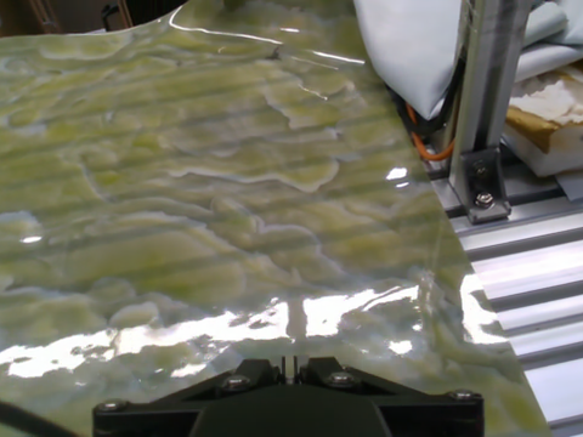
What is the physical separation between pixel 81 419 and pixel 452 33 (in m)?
0.399

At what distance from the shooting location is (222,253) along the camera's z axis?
15.54 inches

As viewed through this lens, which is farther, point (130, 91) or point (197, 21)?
point (197, 21)

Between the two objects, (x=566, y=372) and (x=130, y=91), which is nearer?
(x=566, y=372)

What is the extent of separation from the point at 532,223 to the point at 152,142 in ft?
1.037

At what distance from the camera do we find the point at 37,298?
385 mm

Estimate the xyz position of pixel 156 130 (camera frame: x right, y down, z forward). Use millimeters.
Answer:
(-121, -79, 493)

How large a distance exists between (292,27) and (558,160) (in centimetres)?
31.5

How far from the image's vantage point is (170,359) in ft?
1.128

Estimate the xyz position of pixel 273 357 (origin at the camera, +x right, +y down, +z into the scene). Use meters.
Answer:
(-0.011, 0.085, 0.338)

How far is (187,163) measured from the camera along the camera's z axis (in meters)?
0.462

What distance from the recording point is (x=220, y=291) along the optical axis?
37.3 cm

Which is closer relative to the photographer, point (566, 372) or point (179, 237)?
point (566, 372)

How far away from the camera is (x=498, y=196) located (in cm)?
39.3

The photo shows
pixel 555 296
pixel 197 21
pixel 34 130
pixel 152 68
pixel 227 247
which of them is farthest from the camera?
pixel 197 21

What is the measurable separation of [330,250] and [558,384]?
0.161 metres

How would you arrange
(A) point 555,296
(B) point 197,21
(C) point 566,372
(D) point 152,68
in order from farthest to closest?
(B) point 197,21
(D) point 152,68
(A) point 555,296
(C) point 566,372

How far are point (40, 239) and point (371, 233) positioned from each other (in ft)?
0.816

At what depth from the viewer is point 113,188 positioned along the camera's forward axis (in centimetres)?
44.9

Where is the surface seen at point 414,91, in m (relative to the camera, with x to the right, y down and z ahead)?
(0.101, -0.104, 0.450)

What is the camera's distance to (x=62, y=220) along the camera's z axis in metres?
0.432

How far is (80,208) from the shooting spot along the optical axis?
43.9 centimetres

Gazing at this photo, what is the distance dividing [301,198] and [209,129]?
122mm
